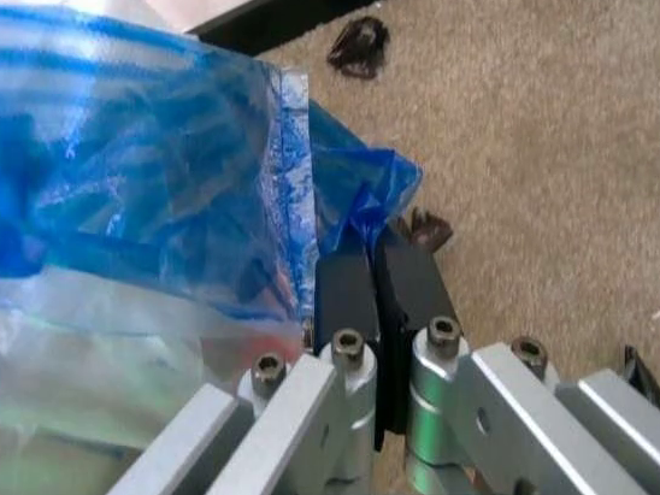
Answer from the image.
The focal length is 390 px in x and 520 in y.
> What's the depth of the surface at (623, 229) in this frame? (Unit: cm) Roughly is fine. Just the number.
29
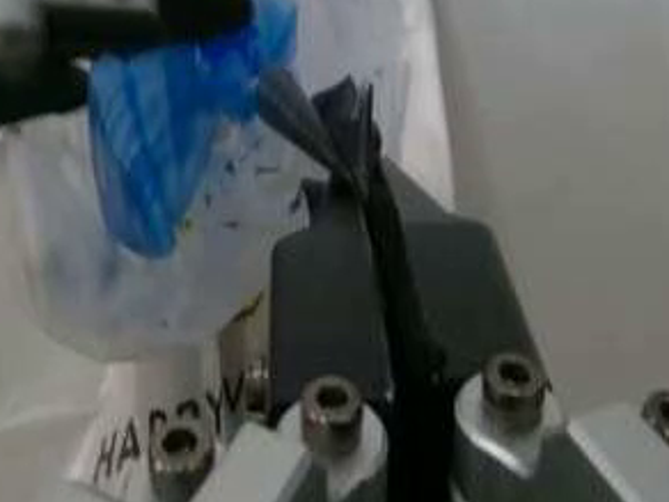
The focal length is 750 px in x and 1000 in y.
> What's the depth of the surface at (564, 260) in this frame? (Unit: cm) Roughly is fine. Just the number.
41
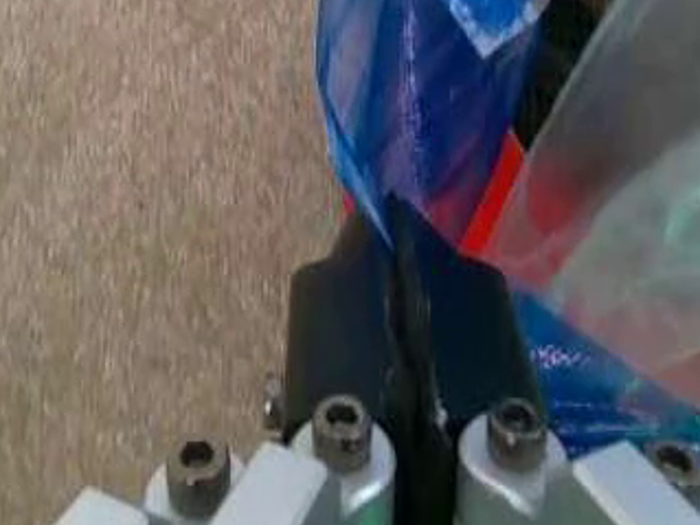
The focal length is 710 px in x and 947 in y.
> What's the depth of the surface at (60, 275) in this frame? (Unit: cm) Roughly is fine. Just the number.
30
